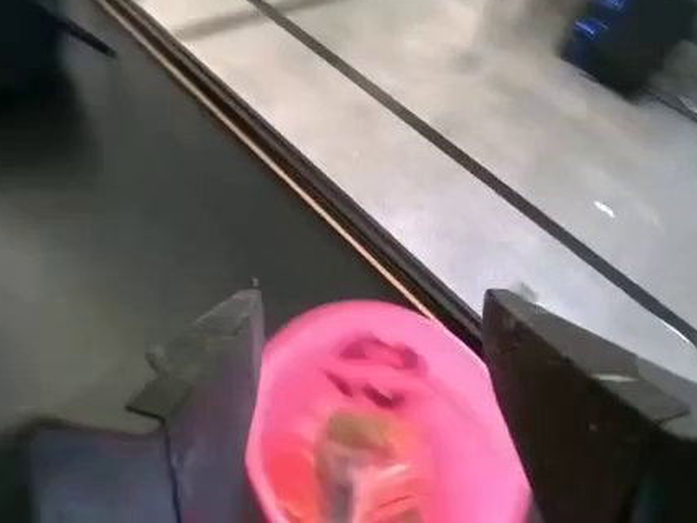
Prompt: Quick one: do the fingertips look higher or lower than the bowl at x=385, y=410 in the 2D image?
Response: higher

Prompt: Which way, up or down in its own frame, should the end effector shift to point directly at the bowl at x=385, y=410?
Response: down

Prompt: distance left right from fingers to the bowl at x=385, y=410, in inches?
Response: 1.2 to the right

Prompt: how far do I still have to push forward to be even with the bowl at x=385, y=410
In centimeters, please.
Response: 20.0

